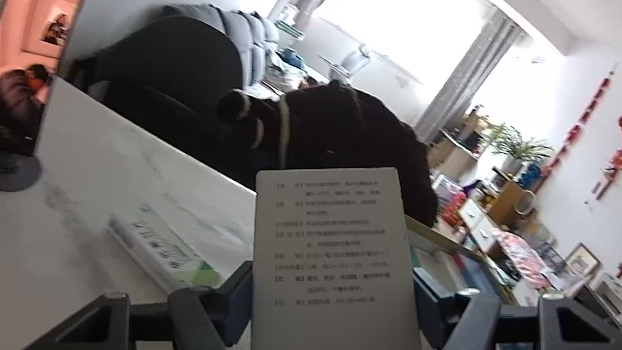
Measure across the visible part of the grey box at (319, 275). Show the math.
True size ≈ 5.3 cm
Opposite edges: (253, 275), (412, 275)
Apparent size = 412 - 253 = 159 px
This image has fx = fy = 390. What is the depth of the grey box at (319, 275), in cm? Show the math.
Depth = focal length * true size / apparent size = 390 * 5.3 / 159 = 13.0 cm
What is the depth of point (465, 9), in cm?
440.6
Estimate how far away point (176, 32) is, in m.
1.02
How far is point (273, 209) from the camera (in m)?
0.14
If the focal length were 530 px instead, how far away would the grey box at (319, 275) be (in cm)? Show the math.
Depth = focal length * true size / apparent size = 530 * 5.3 / 159 = 17.7 cm
